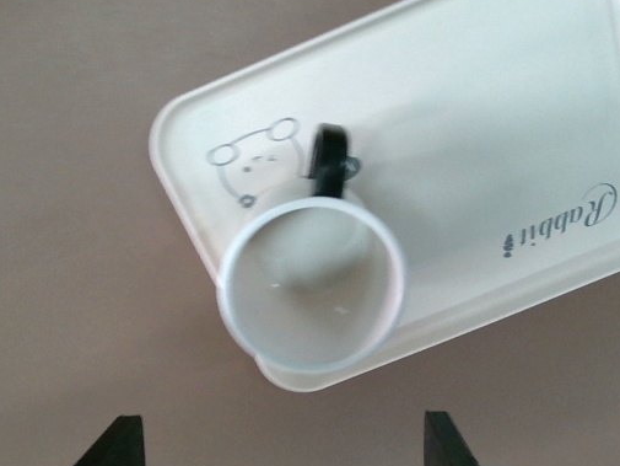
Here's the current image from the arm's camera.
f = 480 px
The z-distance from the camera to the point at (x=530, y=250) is 0.333 metres.
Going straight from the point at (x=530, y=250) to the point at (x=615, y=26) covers 0.150 metres.
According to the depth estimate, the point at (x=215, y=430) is 0.359 metres from the camera.
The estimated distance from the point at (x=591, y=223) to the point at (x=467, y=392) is 0.155 metres.
